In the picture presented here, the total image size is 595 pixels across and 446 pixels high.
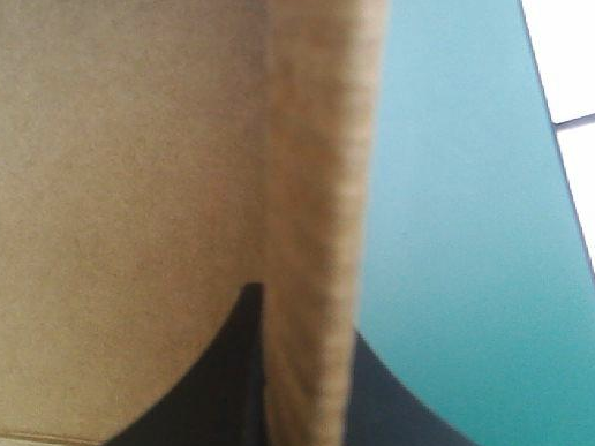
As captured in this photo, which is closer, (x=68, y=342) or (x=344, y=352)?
(x=344, y=352)

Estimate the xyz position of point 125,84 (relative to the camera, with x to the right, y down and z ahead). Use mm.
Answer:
(-45, -36, 145)

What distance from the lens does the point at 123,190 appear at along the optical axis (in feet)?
0.50

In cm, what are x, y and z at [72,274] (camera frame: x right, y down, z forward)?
(-6.3, 1.4, 15.9)

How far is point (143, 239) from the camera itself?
15.6 cm

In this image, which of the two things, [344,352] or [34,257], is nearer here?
[344,352]

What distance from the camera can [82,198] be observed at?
15.3cm

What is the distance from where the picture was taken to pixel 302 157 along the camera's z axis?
14.9cm

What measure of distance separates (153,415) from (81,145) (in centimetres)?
9.5

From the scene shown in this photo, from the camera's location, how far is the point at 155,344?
0.17m

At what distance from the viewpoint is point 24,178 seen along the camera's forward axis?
0.497ft

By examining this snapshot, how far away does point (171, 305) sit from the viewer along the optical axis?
0.533 ft

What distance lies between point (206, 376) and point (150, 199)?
79 millimetres

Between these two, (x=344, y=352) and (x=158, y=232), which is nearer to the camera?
(x=344, y=352)

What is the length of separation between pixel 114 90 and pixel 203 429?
101 millimetres

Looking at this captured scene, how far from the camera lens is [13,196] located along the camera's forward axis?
15.3 cm

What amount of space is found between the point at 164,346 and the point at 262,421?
0.09 metres

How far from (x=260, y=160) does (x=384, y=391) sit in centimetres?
8.3

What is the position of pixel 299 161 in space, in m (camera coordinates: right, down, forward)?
(0.000, -0.016, 0.150)

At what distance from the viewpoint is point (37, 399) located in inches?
6.76
